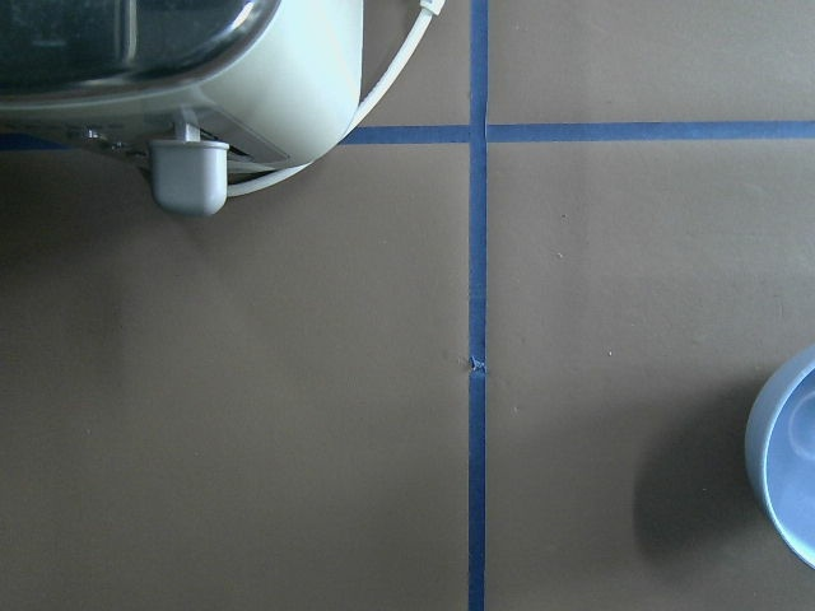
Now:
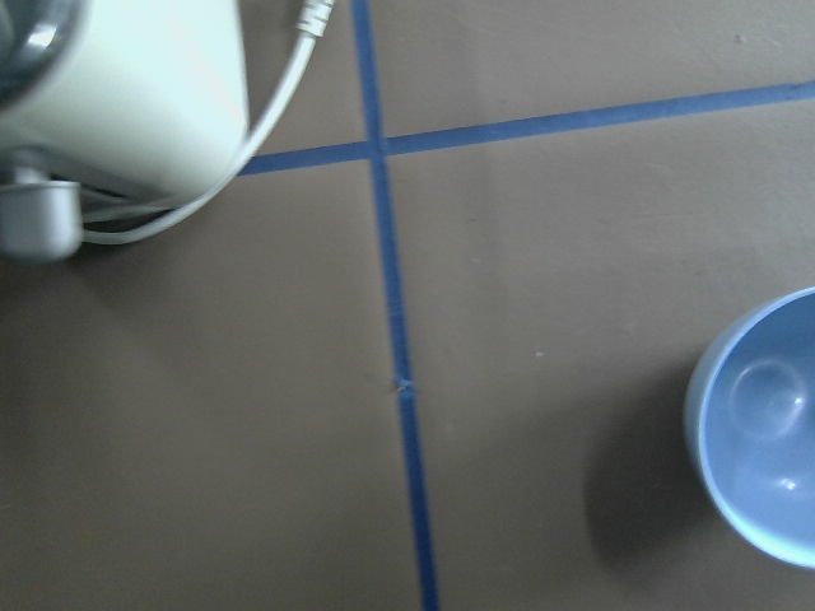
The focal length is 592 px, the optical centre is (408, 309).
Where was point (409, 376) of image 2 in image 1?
[483, 357]
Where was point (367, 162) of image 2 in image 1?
[468, 146]
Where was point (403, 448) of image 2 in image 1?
[466, 425]
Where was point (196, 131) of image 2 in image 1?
[327, 102]
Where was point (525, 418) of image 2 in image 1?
[587, 411]
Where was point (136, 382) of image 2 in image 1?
[221, 331]
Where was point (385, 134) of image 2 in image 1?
[488, 120]
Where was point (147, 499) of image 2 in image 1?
[218, 442]
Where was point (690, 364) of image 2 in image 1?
[757, 382]
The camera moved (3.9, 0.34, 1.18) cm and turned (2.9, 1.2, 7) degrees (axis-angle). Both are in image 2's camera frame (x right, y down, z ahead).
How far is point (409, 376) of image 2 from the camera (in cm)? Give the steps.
In image 1: (483, 357)
Lens distortion: small
Corrected for the turn = (483, 357) rotated by (-2.9, -1.2, -7) degrees = (478, 378)
Disparity in x = 478 - 409 = 69 px
Pixels from centre = 478 - 408 = 70 px
Depth = (focal length * move right - pixels from centre * move ahead) / disparity = (592 * 3.9 - 70 * 1.18) / 69 = (2308.8 - 82.6) / 69 = 2226.2 / 69 = 32.3 cm
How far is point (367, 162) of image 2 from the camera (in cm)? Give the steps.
In image 1: (468, 146)
Lens distortion: small
Corrected for the turn = (468, 146) rotated by (-2.9, -1.2, -7) degrees = (437, 173)
Disparity in x = 437 - 367 = 70 px
Pixels from centre = 437 - 408 = 29 px
Depth = (focal length * move right - pixels from centre * move ahead) / disparity = (592 * 3.9 - 29 * 1.18) / 70 = (2308.8 - 34.22) / 70 = 2274.58 / 70 = 32.5 cm
